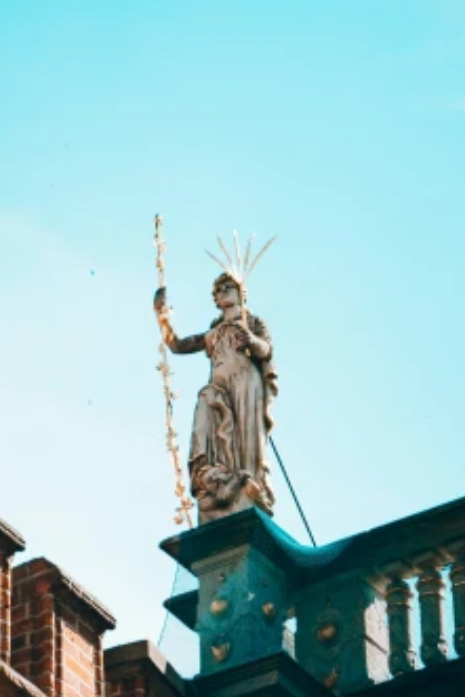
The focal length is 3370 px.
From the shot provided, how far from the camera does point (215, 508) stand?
22538mm

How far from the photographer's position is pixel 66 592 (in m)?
20.8

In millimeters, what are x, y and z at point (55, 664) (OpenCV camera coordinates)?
(-1076, 1922, 20512)

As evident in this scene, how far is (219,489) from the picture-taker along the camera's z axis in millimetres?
22555

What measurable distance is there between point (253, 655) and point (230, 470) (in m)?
1.49

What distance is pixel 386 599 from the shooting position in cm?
2224

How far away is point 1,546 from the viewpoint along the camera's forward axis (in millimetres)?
20269

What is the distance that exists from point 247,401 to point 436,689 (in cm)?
285

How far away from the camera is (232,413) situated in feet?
75.0

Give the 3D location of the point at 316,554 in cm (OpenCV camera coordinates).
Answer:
(56, 137, 2240)

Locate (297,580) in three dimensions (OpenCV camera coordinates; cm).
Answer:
(43, 154, 2244)

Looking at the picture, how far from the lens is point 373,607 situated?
72.9 feet

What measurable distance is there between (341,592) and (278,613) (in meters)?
0.44

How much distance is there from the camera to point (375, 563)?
22255 millimetres

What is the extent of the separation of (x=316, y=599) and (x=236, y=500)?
0.85 m

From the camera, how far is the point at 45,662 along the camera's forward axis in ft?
67.3
